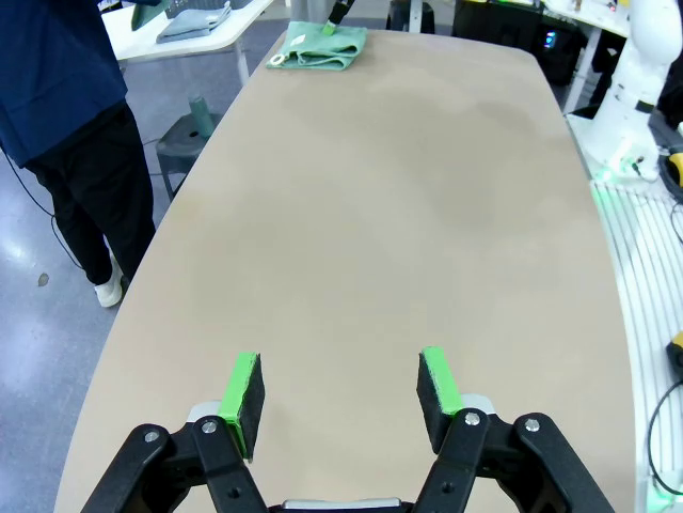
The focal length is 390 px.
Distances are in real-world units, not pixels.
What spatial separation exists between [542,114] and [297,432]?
0.64 m

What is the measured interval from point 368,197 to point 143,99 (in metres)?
2.58

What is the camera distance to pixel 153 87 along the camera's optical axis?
243.9cm

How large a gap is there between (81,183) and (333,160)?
25.70 inches

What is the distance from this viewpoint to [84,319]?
139.5 centimetres

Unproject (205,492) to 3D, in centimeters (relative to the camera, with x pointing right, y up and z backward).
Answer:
(-12.3, -20.9, -29.8)

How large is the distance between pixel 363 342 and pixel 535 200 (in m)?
0.31

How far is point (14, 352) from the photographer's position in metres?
1.30

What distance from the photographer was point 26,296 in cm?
146.8

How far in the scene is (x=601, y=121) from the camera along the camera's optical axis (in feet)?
2.20

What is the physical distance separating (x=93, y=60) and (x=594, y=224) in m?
0.94

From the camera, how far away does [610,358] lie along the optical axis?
13.72 inches

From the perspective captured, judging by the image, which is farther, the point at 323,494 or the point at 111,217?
the point at 111,217

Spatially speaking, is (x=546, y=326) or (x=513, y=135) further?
(x=513, y=135)

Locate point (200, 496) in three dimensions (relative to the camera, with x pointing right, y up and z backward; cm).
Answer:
(-12.8, -21.3, -29.5)

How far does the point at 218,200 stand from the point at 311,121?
0.665 ft

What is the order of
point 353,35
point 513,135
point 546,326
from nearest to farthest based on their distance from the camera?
point 546,326 → point 513,135 → point 353,35

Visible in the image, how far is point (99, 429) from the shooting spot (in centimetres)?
32.7

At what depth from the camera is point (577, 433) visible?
1.012 ft

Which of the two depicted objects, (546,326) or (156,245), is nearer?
(546,326)

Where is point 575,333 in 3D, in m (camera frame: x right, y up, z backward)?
(0.261, -0.077, -0.368)

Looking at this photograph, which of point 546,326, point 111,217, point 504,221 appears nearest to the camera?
point 546,326

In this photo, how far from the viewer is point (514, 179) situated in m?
0.50
